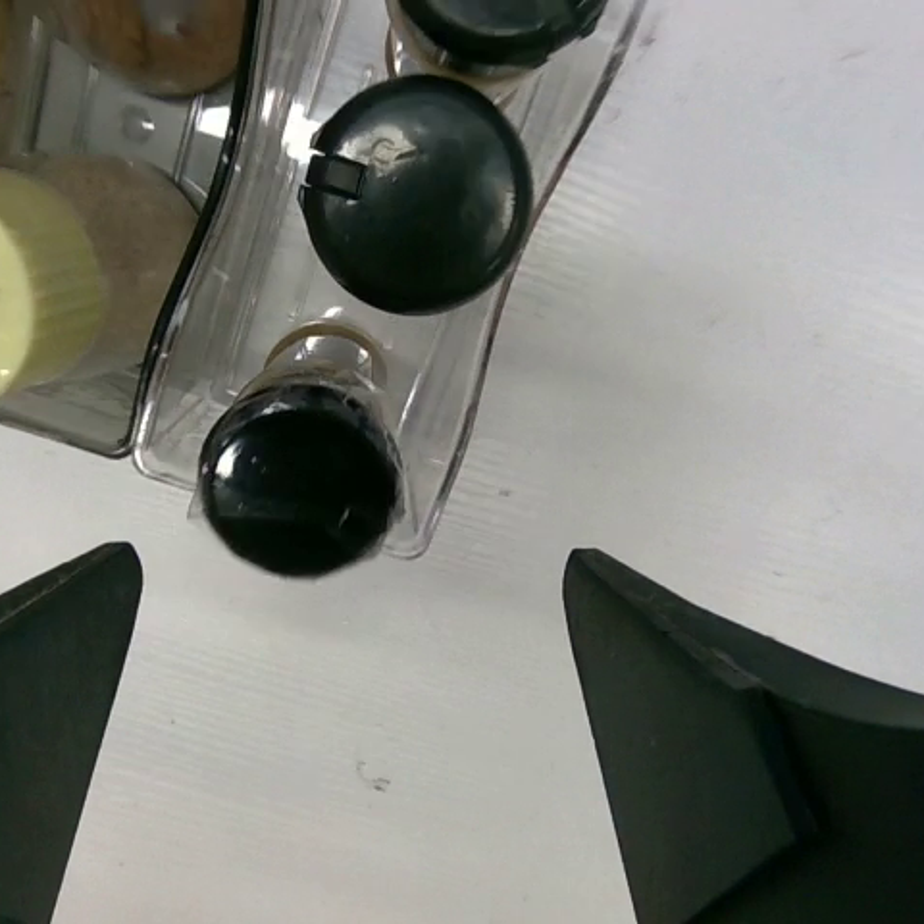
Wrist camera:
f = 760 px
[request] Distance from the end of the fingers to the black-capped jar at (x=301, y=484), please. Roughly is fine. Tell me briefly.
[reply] Approximately 0.03 m.
